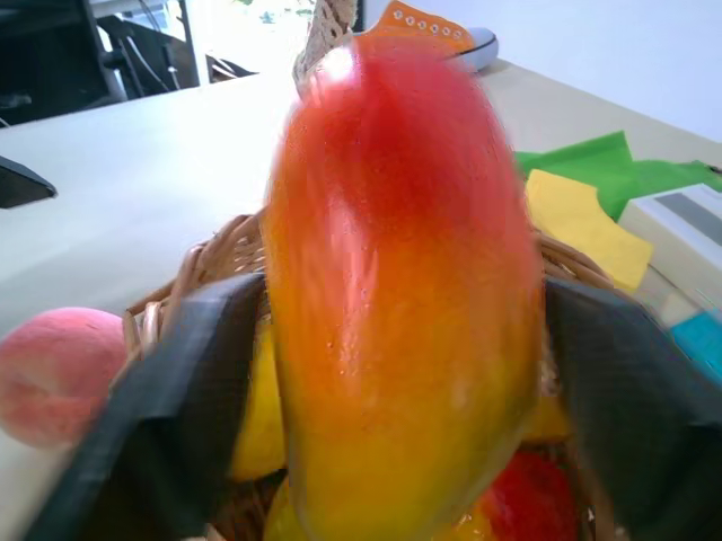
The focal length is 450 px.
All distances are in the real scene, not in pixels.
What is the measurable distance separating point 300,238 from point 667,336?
60 mm

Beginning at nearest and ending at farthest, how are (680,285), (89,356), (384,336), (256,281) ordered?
1. (384,336)
2. (256,281)
3. (89,356)
4. (680,285)

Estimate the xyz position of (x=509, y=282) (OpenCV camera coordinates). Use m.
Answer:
(0.026, 0.002, 0.075)

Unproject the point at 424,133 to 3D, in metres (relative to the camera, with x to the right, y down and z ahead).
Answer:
(0.012, -0.023, 0.075)

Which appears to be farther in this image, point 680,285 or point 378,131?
point 680,285

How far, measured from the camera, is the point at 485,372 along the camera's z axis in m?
0.071

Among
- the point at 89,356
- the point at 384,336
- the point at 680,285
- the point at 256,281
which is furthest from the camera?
the point at 680,285

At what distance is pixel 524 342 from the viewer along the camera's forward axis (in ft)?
0.252

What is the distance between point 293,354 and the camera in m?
0.074

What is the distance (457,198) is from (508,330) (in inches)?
0.92

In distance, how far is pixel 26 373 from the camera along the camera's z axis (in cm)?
19.5

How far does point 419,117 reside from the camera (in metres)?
0.076

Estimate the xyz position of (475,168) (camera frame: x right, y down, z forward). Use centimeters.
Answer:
(2.1, -1.7, 7.6)

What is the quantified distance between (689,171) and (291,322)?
493 millimetres

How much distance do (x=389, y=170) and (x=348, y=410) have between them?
0.038 metres

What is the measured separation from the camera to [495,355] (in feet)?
0.237

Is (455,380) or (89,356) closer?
(455,380)

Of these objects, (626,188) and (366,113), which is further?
(626,188)

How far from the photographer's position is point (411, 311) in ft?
0.222

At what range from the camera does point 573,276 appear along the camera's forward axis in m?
0.200

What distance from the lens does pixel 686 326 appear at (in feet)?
0.968

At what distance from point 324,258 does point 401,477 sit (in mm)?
36
